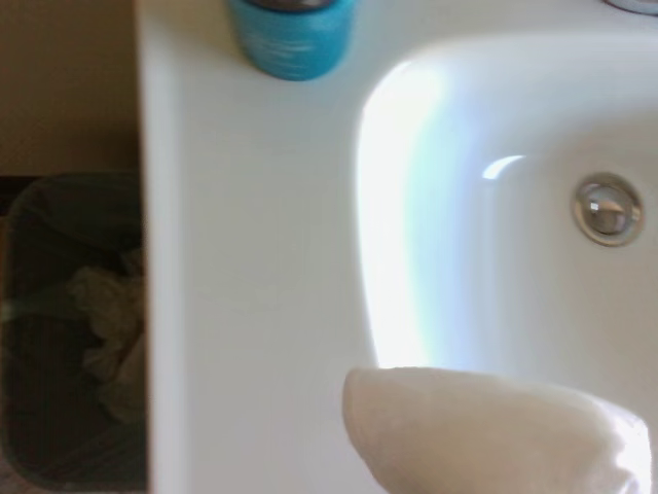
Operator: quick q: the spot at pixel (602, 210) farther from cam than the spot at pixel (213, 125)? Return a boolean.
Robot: true
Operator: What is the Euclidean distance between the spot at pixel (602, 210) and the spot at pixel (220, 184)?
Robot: It comes to 10.8 inches.
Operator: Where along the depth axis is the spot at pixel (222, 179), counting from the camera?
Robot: About 14.5 inches from the camera.
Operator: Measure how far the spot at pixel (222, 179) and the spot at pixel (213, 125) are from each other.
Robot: It comes to 1.4 inches.
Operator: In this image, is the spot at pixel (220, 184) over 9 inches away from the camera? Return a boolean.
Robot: true
